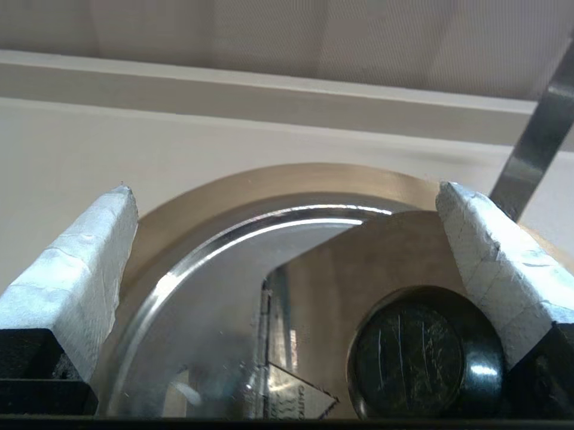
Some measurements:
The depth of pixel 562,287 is 8cm.
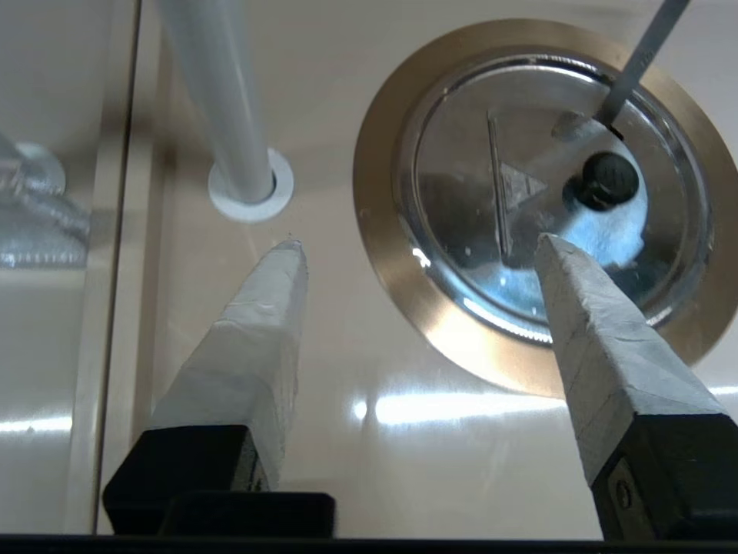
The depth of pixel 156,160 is 34cm.
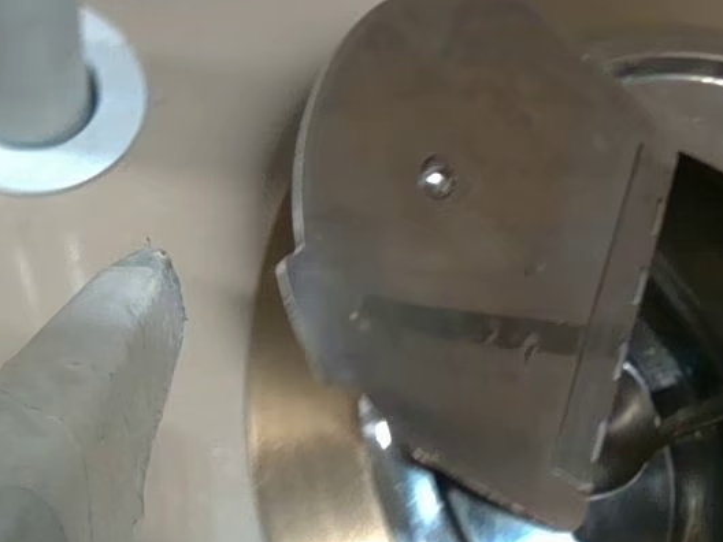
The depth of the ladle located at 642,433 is 25cm.
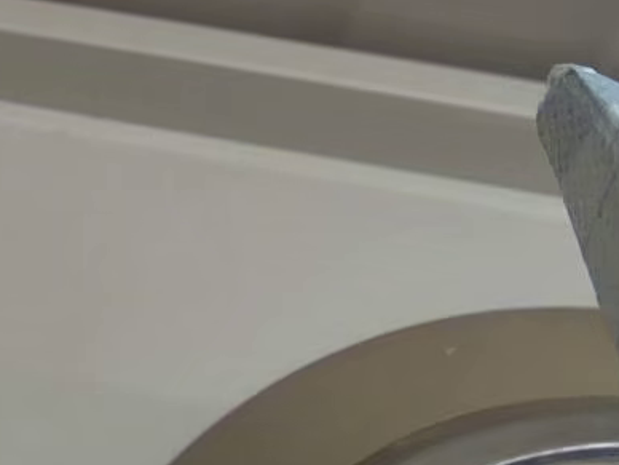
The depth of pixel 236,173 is 31cm.
